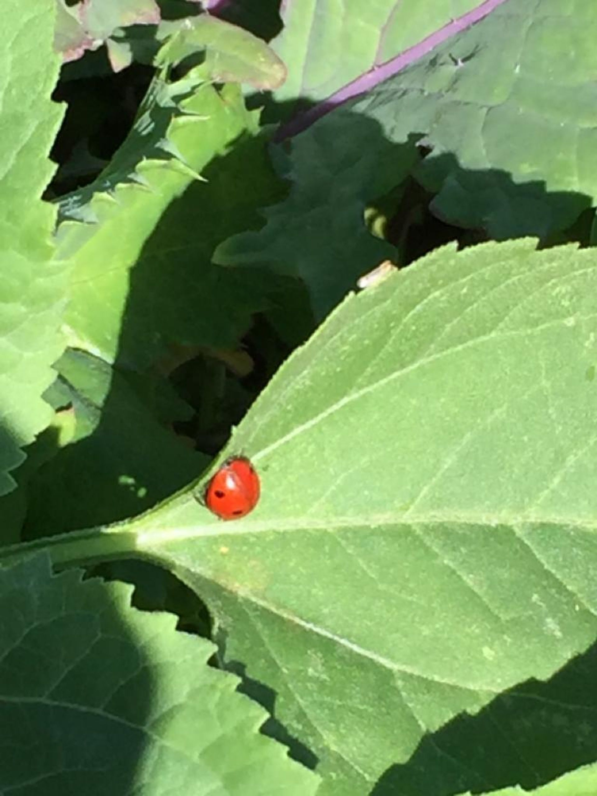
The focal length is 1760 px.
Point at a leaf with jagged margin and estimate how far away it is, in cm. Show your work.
Position in the image: (169, 229)
Edge pixels: (122, 360), (224, 86)
Size in pixels = √((224 - 122)² + (360 - 86)²) = 292 px
True size ≈ 3.8 cm
Depth = focal length × true size / size in pixels = 1760 × 3.8 / 292 = 22.9 cm
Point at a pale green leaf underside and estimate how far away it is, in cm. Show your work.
Position in the image: (224, 52)
Edge pixels: (161, 30), (284, 72)
Size in pixels = √((284 - 161)² + (72 - 30)²) = 130 px
True size ≈ 1.6 cm
Depth = focal length × true size / size in pixels = 1760 × 1.6 / 130 = 21.7 cm
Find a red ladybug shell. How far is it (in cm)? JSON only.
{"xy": [233, 489], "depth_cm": 19.3}
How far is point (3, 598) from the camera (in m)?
0.185
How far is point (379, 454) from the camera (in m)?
0.196
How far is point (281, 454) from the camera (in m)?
0.198
